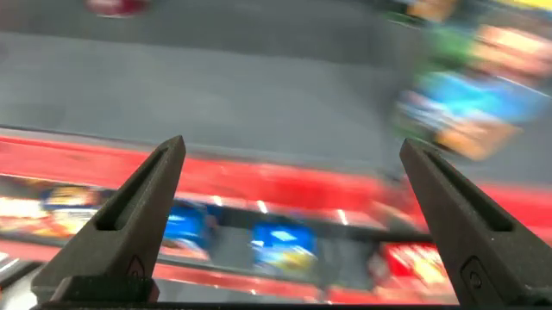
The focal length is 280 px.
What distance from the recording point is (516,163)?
234 mm

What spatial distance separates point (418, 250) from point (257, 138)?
14.96 inches

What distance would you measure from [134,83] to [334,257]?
1.545ft

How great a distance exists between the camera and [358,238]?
58.6 cm

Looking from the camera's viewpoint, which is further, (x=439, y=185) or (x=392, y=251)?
(x=392, y=251)

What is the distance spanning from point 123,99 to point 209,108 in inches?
3.44

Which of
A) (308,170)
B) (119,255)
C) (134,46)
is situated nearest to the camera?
(119,255)

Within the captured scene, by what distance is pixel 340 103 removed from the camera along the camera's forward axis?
0.956 ft

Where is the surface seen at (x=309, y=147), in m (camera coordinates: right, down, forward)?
(0.033, -0.006, 0.257)

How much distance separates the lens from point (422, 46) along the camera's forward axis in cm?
35.0

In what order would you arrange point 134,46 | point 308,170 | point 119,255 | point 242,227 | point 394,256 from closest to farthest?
point 119,255
point 308,170
point 134,46
point 394,256
point 242,227

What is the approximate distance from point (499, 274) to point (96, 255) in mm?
98

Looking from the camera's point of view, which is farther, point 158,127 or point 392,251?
point 392,251

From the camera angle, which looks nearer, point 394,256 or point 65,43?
point 65,43

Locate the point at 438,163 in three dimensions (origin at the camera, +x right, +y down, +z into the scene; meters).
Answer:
(0.061, 0.003, 0.104)

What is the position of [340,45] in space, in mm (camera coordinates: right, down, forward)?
(83, -136, 349)

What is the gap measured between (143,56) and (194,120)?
0.122 metres

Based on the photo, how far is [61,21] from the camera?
1.194ft

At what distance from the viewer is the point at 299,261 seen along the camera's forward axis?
1.631 feet

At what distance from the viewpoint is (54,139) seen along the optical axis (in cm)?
25.4

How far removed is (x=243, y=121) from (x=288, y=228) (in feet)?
0.873

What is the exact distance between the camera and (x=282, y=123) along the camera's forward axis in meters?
0.274

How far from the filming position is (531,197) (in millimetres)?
217
